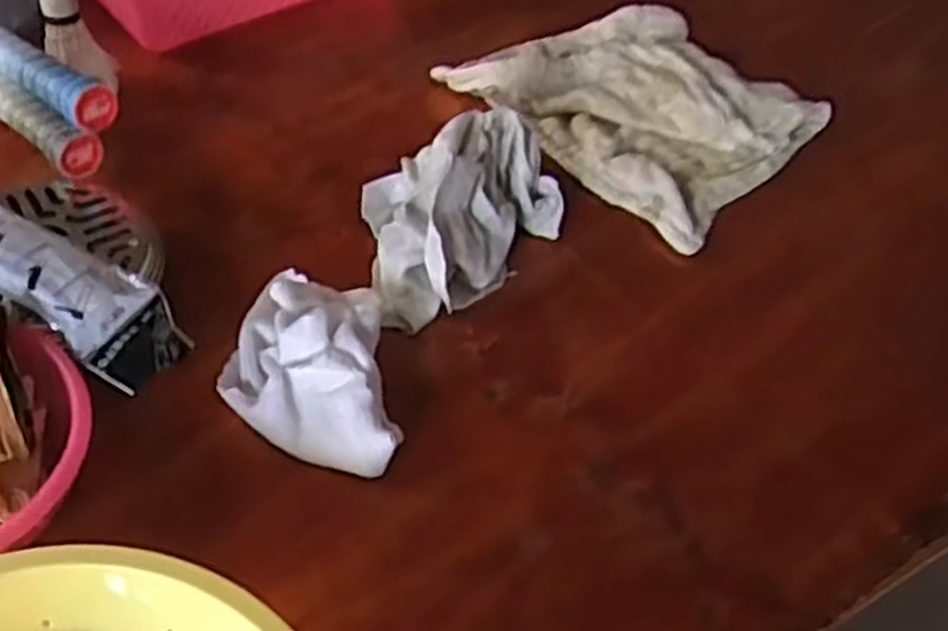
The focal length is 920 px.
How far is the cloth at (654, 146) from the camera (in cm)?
70.5
